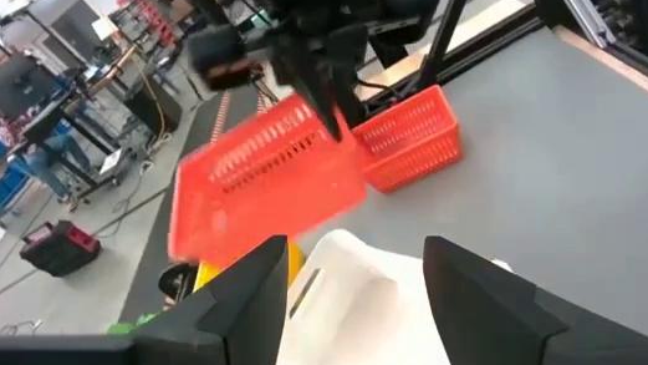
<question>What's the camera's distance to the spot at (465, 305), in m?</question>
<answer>Somewhere near 0.082 metres.</answer>
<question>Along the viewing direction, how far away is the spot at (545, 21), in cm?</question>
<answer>The spot at (545, 21) sits about 64.0 centimetres away.</answer>
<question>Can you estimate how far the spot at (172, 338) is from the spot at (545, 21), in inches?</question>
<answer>Around 29.4 inches.</answer>
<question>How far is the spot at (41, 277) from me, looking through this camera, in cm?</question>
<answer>Depth: 365.9 centimetres.</answer>
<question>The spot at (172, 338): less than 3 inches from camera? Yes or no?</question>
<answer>yes</answer>
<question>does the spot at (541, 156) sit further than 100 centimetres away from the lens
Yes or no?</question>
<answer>no</answer>
